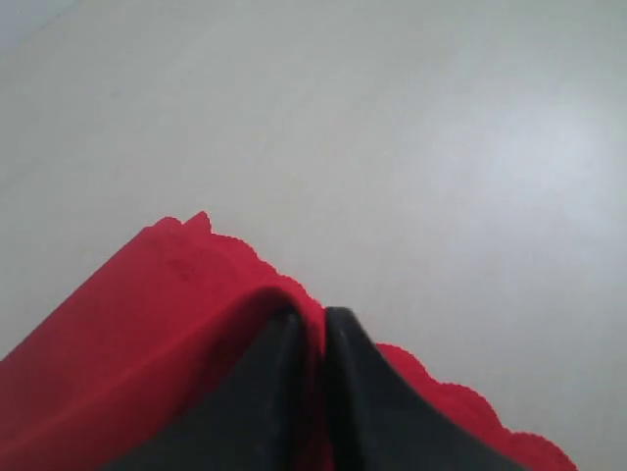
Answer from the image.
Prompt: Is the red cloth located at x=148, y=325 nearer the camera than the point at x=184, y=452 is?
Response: no

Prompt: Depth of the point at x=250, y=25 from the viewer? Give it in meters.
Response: 0.45 meters

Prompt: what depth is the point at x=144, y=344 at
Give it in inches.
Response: 10 inches

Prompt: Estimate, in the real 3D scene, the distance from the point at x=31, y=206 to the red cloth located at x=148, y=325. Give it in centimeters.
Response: 15 centimeters

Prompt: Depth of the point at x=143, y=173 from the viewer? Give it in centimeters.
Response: 34 centimeters

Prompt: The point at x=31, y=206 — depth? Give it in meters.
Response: 0.33 meters

